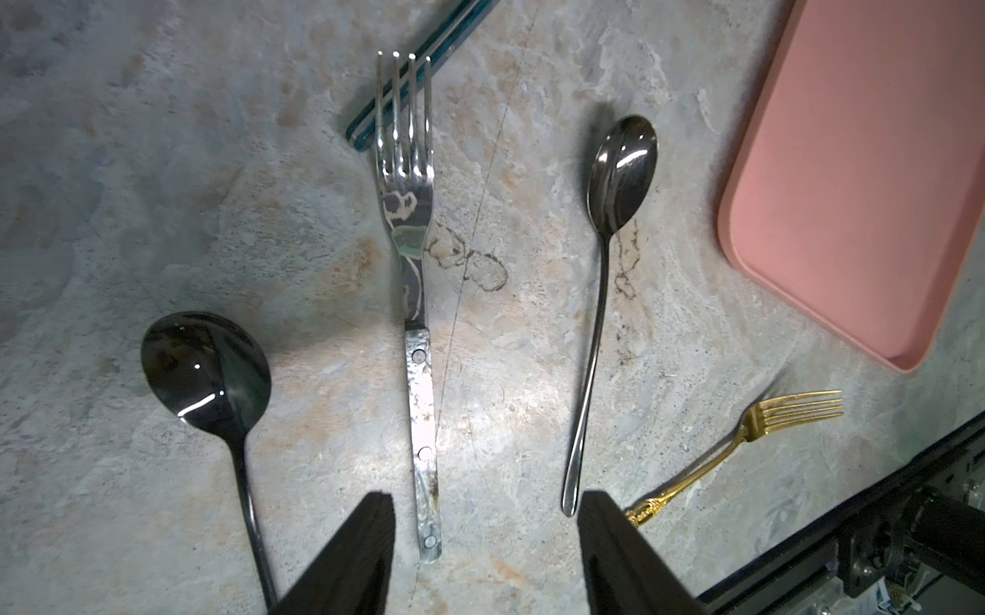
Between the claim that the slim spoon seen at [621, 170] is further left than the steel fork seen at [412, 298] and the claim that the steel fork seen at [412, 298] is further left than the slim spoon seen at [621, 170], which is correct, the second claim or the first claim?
the second claim

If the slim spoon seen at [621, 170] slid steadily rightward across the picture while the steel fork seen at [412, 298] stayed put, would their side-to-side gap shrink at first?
no

